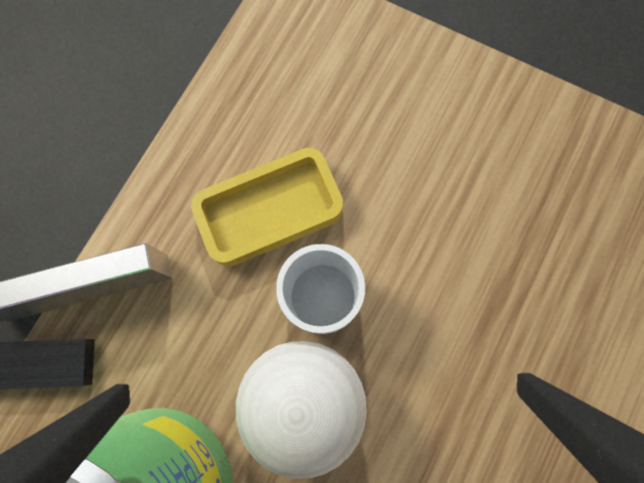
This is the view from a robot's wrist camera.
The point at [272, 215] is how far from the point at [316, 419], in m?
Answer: 0.110
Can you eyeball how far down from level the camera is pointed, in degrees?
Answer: 78
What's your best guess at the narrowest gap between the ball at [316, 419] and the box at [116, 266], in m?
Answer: 0.064
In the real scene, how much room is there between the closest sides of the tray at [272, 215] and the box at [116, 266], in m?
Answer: 0.022
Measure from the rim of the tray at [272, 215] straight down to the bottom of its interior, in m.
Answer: 0.009
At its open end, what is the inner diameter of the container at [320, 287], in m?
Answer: 0.033
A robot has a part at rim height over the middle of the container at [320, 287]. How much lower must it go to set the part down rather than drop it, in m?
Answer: 0.037
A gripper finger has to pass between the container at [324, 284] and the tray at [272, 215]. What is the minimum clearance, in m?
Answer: 0.015
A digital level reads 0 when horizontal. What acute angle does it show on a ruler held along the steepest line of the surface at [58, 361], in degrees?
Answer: 0
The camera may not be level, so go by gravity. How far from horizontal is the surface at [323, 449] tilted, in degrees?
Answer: 36
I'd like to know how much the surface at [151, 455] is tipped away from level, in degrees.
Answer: 90
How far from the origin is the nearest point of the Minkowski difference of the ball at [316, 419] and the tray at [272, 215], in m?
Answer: 0.050
